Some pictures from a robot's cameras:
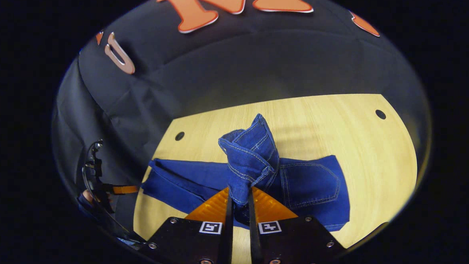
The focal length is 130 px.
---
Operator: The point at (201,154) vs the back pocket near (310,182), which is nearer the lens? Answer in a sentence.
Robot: For the point at (201,154) versus the back pocket near (310,182), closer to the camera is the back pocket near (310,182).
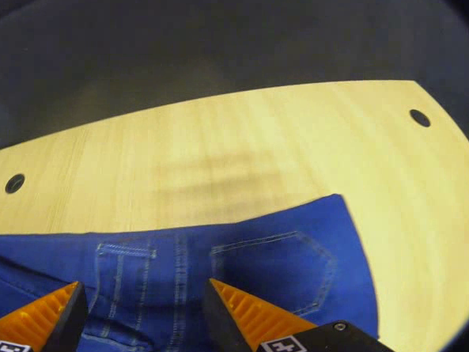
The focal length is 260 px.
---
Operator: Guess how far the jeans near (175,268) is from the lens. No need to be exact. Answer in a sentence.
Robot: Seen from the camera, the jeans near (175,268) lie at a depth of 27cm.
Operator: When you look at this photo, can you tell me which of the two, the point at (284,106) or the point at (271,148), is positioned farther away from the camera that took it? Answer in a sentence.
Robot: Of the point at (284,106) and the point at (271,148), the more remote from the camera is the point at (284,106).
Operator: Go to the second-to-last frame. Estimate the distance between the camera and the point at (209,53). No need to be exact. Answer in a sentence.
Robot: The camera is separated from the point at (209,53) by 31cm.
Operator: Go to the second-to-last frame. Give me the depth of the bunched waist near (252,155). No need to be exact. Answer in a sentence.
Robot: The range from the camera to the bunched waist near (252,155) is 14cm.
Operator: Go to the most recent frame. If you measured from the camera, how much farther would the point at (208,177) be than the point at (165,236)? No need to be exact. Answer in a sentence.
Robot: Taking the point at (165,236) as the reference, the point at (208,177) is farther away by 8cm.
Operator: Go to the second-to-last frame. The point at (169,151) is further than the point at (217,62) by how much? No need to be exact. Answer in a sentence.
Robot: The point at (169,151) is more remote from the camera than the point at (217,62) by 17cm.
